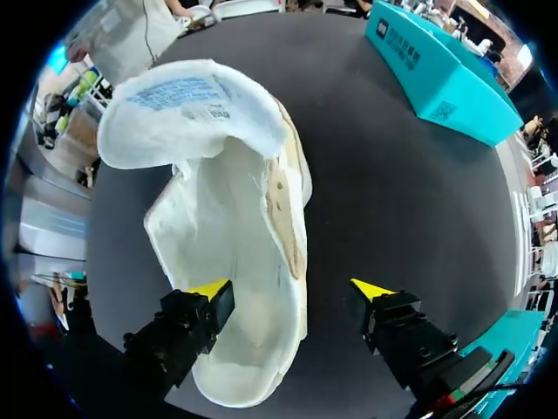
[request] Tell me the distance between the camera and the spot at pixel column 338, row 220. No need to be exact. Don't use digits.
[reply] nineteen centimetres
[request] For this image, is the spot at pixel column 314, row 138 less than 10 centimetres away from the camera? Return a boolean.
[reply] false
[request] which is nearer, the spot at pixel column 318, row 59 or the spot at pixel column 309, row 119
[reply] the spot at pixel column 309, row 119
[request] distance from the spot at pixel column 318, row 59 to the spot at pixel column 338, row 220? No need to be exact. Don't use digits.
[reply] thirty-one centimetres
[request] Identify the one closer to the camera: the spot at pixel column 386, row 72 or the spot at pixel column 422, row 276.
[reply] the spot at pixel column 422, row 276
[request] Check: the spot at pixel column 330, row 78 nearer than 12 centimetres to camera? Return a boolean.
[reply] false
